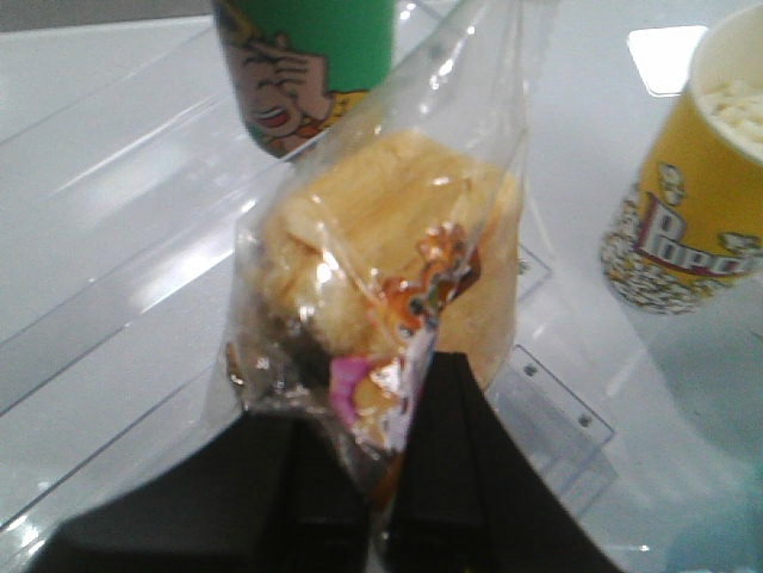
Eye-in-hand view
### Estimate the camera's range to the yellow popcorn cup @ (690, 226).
~322 millimeters

